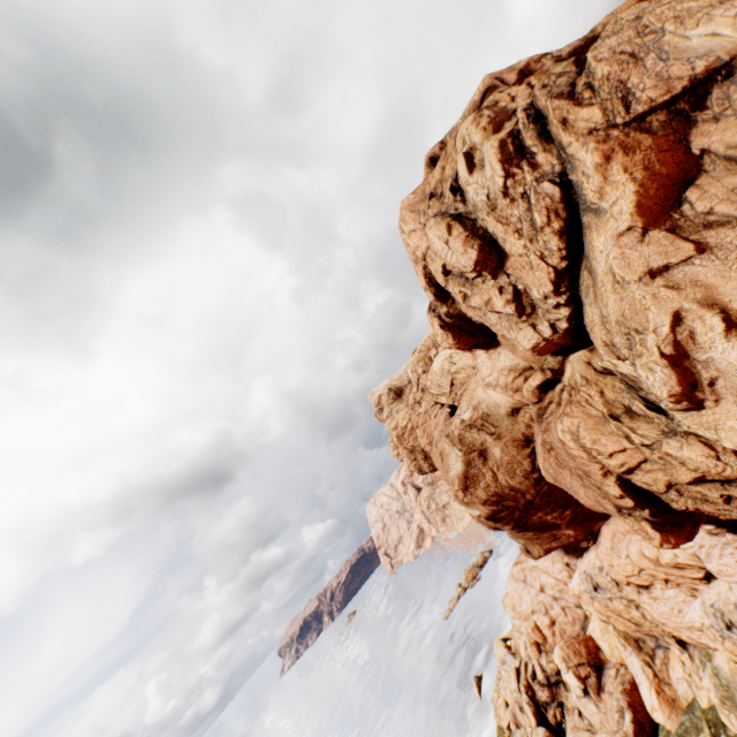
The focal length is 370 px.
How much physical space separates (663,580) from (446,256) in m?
24.5

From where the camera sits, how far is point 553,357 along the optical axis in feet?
63.6

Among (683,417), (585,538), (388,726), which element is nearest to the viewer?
(683,417)

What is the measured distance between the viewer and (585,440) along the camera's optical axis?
52.0ft

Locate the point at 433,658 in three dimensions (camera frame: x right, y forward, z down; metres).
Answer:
(12.02, 68.06, 53.49)

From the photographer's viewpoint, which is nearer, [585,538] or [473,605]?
[585,538]

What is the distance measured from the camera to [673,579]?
22.7 meters

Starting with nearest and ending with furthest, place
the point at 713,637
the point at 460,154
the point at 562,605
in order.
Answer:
1. the point at 460,154
2. the point at 713,637
3. the point at 562,605

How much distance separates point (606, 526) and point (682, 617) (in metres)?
6.68

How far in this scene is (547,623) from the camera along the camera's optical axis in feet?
123

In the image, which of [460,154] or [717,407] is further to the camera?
[460,154]

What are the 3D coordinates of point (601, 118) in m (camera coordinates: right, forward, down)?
(8.74, 13.81, -9.39)

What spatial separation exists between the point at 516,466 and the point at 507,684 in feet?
96.9

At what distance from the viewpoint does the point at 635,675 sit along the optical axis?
29.1 meters

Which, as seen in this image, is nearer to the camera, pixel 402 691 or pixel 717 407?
pixel 717 407

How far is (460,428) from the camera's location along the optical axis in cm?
2738

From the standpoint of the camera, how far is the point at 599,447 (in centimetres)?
1534

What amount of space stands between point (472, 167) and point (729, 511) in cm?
1758

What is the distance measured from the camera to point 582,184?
14.0 meters

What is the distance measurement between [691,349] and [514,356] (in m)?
12.6

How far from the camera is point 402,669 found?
250ft

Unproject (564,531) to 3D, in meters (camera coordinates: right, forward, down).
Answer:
(15.83, 29.70, 13.13)

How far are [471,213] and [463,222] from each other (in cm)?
68
